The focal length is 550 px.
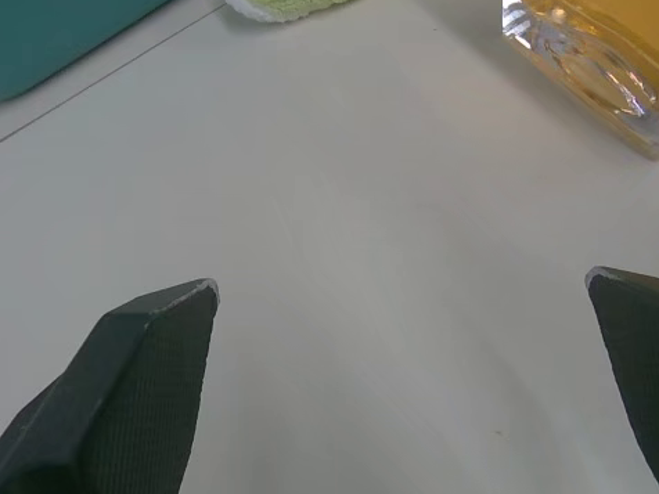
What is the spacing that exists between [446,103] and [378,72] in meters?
0.036

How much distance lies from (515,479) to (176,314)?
0.348ft

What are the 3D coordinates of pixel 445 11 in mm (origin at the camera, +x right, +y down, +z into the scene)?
(52, -106, 242)

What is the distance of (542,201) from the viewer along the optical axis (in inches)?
7.28

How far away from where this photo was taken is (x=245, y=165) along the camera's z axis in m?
0.226

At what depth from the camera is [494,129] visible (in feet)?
0.673

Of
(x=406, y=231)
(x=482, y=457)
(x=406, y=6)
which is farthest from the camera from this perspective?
(x=406, y=6)

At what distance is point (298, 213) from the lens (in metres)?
0.207

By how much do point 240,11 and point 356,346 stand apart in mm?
167

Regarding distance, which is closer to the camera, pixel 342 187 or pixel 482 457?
pixel 482 457

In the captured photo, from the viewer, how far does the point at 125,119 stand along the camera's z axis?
265mm

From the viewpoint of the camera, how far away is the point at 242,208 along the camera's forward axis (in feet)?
0.705

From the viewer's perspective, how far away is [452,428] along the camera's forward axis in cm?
15.3

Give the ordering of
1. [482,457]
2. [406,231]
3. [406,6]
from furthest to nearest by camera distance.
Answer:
[406,6], [406,231], [482,457]

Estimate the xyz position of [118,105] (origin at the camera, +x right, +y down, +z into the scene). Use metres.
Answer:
(-0.103, -0.069, 0.271)

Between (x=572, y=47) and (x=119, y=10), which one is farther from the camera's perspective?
(x=119, y=10)

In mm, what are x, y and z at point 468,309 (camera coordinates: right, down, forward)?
(43, 19, 170)

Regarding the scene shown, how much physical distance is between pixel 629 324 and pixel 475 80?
0.511ft

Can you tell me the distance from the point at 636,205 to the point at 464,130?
67 mm

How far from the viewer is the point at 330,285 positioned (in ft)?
0.613

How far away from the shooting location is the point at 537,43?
0.205 m

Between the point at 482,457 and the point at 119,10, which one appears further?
the point at 119,10

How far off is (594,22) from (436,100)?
6.4 cm
